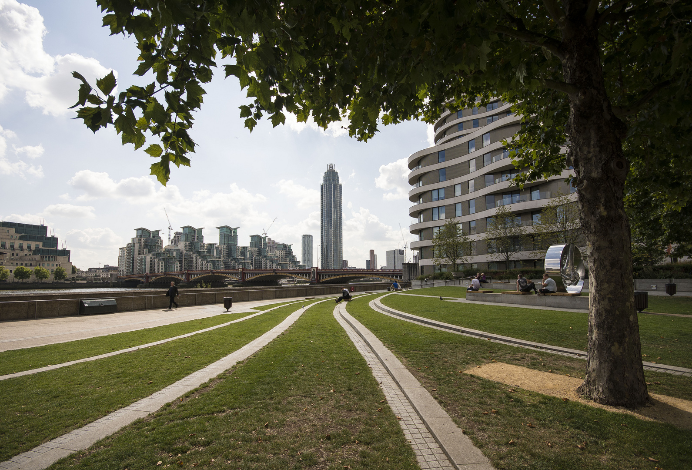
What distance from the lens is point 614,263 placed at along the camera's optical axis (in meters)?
4.54

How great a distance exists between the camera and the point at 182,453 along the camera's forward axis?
3291mm

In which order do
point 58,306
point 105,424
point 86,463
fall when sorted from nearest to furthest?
1. point 86,463
2. point 105,424
3. point 58,306

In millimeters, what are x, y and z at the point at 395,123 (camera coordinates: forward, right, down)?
(7898, 1253, -2809)

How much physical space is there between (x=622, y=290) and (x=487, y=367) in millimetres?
2835

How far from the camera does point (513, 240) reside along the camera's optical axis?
1805 inches

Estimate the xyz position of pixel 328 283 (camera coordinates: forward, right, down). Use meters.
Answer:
(74.50, -4.15, 11.46)

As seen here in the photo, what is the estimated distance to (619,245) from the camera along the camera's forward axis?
179 inches

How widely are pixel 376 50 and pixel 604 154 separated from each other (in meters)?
3.67

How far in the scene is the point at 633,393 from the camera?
4.35 meters

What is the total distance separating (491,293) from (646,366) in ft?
47.5

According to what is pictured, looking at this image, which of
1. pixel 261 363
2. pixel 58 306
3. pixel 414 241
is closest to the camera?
pixel 261 363

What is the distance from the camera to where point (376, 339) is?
9.01 m

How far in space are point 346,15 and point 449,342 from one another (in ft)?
25.8

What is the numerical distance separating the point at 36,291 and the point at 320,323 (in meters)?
77.7

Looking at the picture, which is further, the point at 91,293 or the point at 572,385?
the point at 91,293

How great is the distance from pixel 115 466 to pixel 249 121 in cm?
474

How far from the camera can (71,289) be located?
237 ft

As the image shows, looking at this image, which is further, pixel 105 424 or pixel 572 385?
pixel 572 385

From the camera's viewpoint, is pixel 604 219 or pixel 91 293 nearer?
pixel 604 219

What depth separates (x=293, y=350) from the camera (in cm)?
775

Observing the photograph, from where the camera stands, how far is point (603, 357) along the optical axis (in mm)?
4559

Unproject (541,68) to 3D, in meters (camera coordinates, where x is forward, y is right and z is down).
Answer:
(6.60, 4.12, -3.51)
